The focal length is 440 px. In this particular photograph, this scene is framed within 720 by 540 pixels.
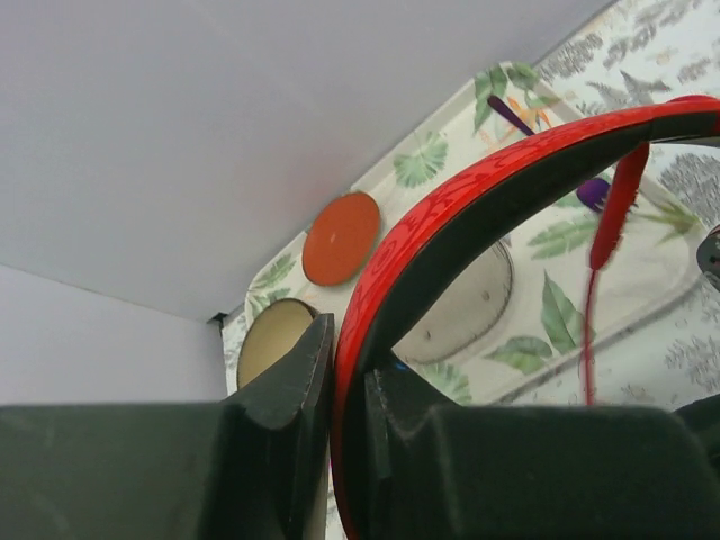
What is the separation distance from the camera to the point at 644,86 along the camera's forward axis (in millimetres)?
370

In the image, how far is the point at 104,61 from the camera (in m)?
0.382

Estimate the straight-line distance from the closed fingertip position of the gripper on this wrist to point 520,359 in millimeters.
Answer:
252

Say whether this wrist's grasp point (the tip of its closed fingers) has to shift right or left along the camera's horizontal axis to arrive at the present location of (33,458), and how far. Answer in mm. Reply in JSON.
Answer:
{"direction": "left", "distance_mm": 21}

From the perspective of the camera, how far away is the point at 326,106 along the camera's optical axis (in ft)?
1.528

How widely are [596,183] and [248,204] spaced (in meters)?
0.376

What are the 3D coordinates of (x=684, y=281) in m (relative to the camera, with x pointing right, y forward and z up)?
(0.230, 0.301, -0.005)

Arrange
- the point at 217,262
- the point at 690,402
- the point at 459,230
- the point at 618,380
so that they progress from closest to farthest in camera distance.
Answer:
the point at 459,230
the point at 690,402
the point at 618,380
the point at 217,262

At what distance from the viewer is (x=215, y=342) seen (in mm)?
699

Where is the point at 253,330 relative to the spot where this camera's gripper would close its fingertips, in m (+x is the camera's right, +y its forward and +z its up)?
(-0.107, 0.342, -0.044)

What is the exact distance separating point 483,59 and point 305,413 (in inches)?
19.14

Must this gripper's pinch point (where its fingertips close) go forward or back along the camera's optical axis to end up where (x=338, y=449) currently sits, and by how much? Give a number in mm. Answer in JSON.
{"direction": "back", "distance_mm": 48}

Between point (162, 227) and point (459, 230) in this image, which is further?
point (162, 227)

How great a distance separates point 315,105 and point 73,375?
0.410 m

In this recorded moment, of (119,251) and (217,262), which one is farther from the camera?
(217,262)

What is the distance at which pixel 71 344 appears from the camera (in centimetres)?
52.2

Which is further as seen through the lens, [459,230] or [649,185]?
[649,185]

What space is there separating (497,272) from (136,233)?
42.0 centimetres

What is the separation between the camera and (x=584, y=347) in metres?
0.328

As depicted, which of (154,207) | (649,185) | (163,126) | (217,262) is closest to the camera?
(649,185)

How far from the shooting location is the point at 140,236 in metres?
0.539

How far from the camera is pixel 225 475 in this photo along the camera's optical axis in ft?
0.130

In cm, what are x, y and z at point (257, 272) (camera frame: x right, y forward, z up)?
(-13.6, 64.1, 0.2)

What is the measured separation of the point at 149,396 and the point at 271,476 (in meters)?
0.582

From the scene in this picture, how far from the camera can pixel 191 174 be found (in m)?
0.492

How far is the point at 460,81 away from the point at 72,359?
54.5 cm

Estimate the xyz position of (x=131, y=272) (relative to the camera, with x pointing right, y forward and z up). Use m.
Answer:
(-0.292, 0.582, 0.002)
